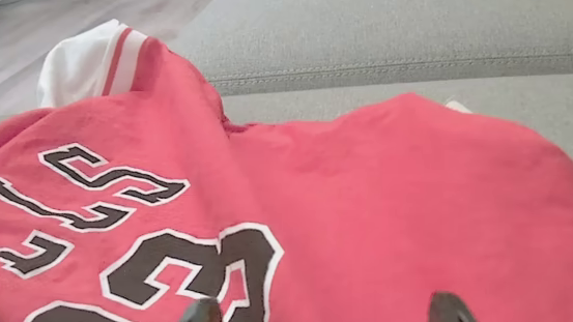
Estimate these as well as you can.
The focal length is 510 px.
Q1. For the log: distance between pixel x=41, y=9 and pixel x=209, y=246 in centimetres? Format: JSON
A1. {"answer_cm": 300.5}

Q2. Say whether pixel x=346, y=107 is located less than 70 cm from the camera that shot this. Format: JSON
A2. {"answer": true}

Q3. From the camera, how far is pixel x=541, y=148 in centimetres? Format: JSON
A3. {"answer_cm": 18.1}

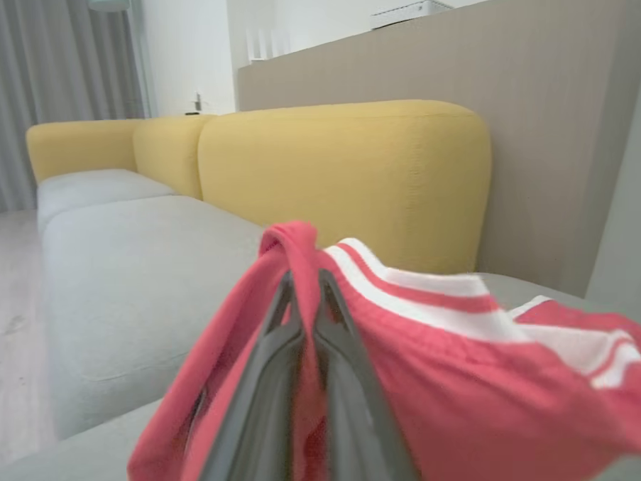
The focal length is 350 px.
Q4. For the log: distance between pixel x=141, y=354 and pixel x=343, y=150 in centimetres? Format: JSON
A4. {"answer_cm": 56.5}

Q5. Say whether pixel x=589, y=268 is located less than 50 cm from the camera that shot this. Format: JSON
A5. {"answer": false}

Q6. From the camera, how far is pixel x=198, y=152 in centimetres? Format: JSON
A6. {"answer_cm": 149.8}

